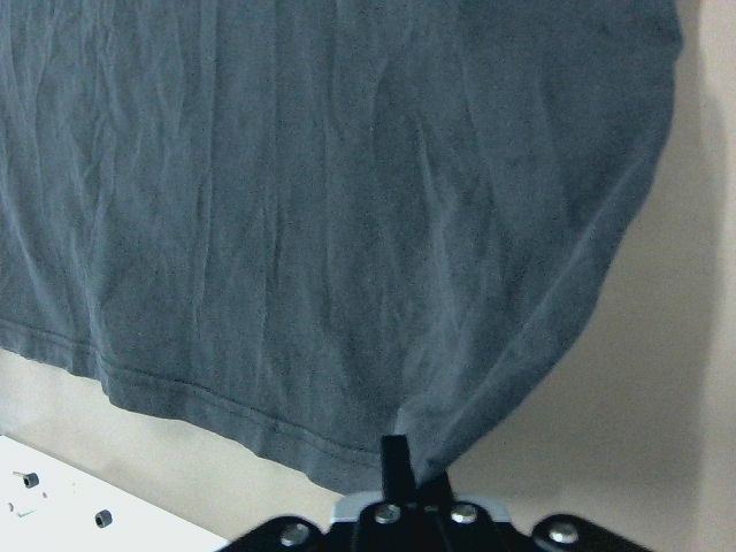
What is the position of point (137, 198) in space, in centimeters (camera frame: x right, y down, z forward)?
(-12.5, -4.1, 28.7)

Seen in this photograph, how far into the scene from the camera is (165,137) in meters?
0.269

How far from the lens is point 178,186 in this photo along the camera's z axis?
0.883ft

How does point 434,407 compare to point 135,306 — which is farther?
point 135,306

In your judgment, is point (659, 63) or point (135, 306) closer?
point (659, 63)

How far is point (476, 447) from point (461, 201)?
9.6 cm

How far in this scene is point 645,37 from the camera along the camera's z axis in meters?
0.162

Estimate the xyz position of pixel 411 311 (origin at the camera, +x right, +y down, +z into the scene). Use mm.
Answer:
(17, 15, 215)

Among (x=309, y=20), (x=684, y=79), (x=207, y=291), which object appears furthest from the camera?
(x=207, y=291)

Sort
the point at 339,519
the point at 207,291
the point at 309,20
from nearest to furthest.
1. the point at 339,519
2. the point at 309,20
3. the point at 207,291

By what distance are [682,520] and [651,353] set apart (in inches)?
2.24

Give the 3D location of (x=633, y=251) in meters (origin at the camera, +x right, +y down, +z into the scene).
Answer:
(0.085, -0.007, 0.171)

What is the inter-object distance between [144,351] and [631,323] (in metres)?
0.246

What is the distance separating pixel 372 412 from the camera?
22.9 centimetres

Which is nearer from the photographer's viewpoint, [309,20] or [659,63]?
[659,63]

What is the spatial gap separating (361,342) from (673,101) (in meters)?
0.142

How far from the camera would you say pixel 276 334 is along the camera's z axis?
0.249m

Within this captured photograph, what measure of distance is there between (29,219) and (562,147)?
1.080ft

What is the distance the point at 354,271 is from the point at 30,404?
0.307 meters

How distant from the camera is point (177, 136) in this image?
0.869 ft

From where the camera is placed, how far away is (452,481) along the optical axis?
217 mm

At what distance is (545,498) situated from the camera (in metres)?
0.197

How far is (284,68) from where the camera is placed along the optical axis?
0.227 m
